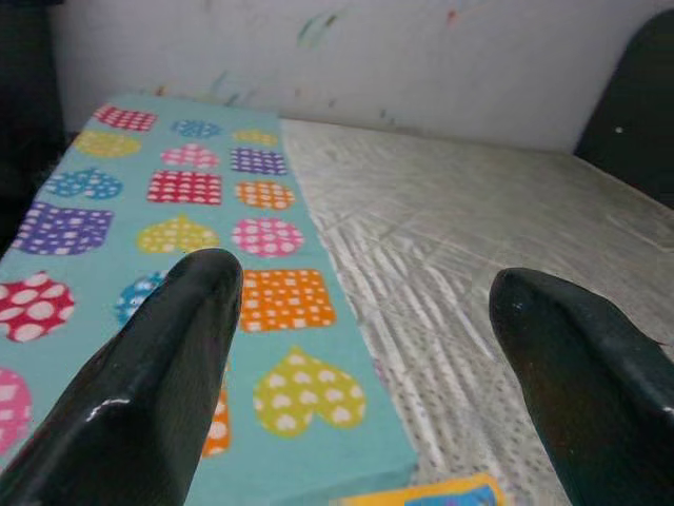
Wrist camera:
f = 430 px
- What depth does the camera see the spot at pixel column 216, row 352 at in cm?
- Approx. 8.6 centimetres.
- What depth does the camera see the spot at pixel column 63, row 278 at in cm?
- Approx. 56.6 centimetres.
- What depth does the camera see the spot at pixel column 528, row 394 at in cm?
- Approx. 8.8 centimetres.
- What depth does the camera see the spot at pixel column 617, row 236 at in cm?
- Approx. 108.9 centimetres.
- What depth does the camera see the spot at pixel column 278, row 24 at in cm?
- Approx. 123.1 centimetres.
